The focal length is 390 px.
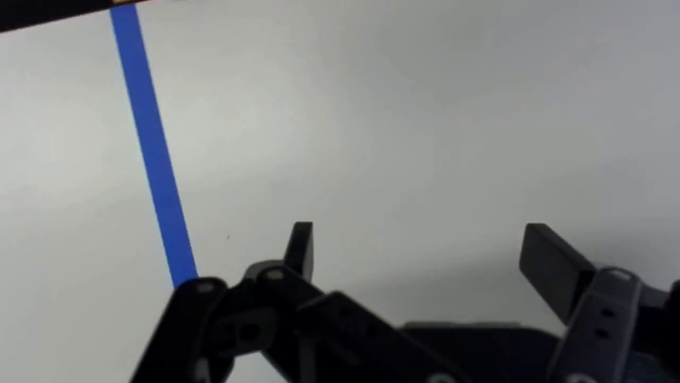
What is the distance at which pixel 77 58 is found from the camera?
350 mm

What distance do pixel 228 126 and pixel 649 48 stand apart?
39.7 cm

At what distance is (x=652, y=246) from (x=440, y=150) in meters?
0.219

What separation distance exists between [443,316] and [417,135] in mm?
168

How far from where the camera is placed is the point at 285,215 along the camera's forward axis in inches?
14.04

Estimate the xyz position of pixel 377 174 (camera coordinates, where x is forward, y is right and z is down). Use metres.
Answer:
(0.358, 0.032, -0.017)

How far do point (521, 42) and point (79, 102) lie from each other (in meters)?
0.406

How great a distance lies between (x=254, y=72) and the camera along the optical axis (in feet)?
1.161

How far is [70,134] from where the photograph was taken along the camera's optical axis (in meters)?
0.351

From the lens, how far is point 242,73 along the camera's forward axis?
0.354 meters

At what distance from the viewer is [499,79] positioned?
0.360m

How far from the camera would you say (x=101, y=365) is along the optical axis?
0.355 meters

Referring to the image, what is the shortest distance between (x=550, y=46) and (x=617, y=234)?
0.186 metres

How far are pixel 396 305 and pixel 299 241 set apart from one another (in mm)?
245

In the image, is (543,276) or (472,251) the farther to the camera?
(472,251)

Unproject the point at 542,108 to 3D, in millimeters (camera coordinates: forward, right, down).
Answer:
(361, 185, -79)

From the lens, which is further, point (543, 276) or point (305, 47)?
point (305, 47)

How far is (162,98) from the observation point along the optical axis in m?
0.352

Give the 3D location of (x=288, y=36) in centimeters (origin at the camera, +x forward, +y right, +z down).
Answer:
(35.4, -4.9, -14.2)

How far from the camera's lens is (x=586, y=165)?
14.29 inches
